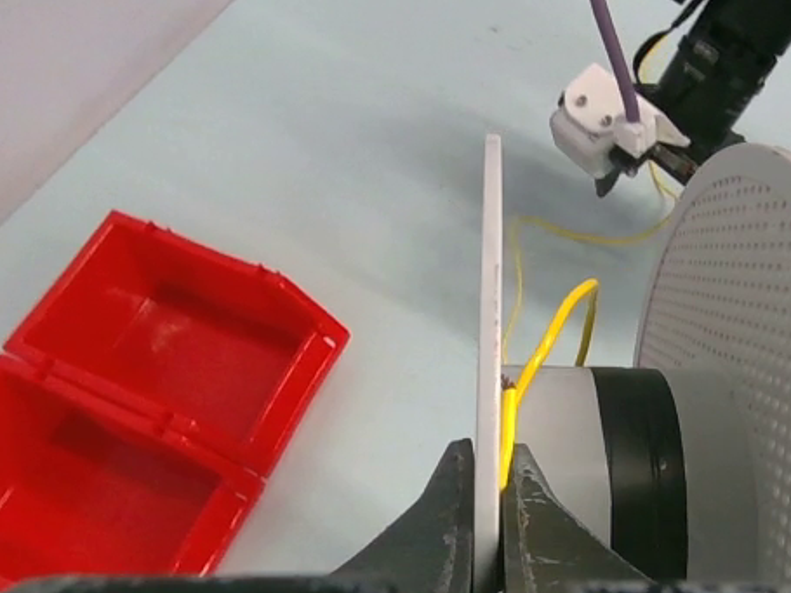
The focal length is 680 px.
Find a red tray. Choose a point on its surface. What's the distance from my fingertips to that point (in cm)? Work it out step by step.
Where the fingertips would meet: pixel (491, 454), depth ~ 14.9 cm
Red tray: pixel (113, 447), depth ~ 48.6 cm
Forward = object depth - fingertip depth = 48.6 - 14.9 = 33.7 cm
Right of the fingertips ~ -27.6 cm
Down from the fingertips ~ 3.5 cm
Distance = sqrt(forward**2 + right**2 + down**2) = sqrt(33.7**2 + (-27.6)**2 + 3.5**2) = 43.7 cm
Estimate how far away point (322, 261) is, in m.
0.553
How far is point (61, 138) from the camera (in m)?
0.578
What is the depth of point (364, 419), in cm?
50.3
